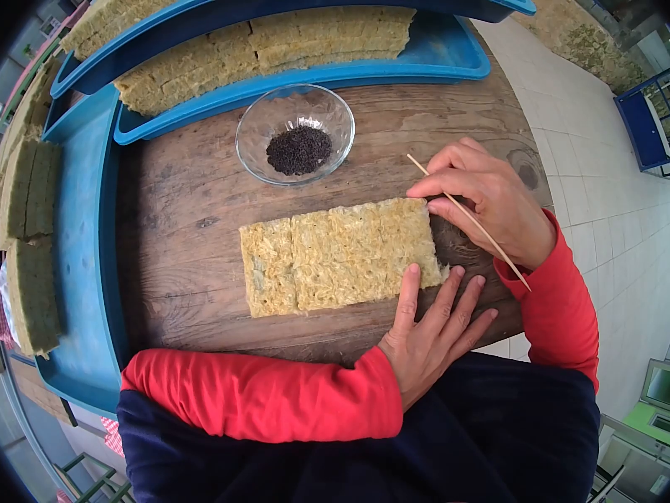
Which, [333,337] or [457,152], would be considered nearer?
[457,152]

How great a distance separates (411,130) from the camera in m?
0.224

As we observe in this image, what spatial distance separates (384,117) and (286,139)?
0.098m

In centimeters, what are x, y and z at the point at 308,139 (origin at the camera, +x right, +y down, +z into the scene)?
(-2.5, -10.0, 21.3)

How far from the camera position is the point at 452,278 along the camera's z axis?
204mm

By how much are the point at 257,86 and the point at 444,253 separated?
220mm

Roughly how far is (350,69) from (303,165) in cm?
9.5

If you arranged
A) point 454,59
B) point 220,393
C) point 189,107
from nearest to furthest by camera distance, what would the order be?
1. point 220,393
2. point 189,107
3. point 454,59

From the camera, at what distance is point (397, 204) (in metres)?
0.198

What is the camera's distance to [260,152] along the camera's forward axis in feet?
0.668

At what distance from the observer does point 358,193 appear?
22.1cm

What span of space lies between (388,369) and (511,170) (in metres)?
0.171

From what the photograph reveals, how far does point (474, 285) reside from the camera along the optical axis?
20.6 cm

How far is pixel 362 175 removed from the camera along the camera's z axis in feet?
0.729

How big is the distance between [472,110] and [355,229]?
201 millimetres

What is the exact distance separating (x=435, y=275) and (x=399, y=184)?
0.087 meters

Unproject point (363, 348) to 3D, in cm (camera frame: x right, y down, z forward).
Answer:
(2.4, 8.4, 21.1)

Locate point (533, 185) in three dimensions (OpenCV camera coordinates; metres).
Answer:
(0.226, -0.077, 0.221)

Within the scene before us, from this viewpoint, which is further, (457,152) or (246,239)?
(246,239)

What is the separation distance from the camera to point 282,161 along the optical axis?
0.690ft

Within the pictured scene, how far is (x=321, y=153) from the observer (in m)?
0.210

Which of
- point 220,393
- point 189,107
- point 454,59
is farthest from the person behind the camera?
point 454,59
